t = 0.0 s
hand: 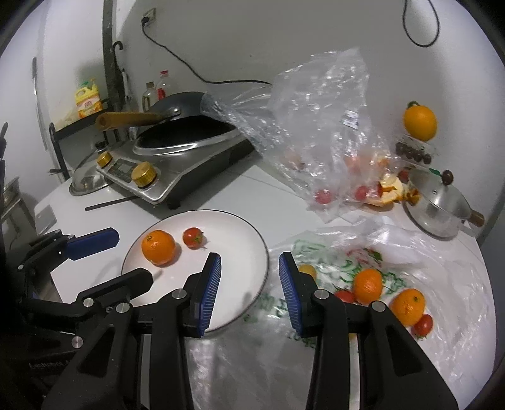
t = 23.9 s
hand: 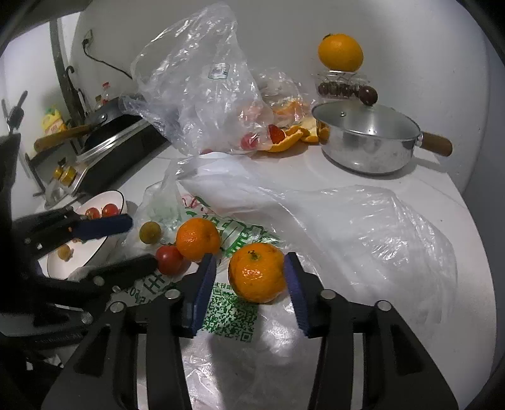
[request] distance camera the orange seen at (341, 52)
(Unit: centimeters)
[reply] 25.2 centimeters
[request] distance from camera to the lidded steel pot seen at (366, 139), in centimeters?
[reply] 18.6 centimeters
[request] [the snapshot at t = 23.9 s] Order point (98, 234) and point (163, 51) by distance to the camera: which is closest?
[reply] point (98, 234)
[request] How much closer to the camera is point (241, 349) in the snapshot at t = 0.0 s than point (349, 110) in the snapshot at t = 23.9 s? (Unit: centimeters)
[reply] 7.1 centimeters
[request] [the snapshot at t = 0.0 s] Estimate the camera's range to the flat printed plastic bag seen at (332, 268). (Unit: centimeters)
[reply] 21.5 centimeters
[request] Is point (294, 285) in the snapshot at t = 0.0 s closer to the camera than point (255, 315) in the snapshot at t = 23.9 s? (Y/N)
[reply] Y
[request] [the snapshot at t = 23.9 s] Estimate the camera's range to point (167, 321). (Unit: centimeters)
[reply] 6.0 centimeters
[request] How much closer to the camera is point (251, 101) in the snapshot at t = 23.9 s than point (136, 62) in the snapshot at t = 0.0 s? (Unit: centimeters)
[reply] 38.6 centimeters
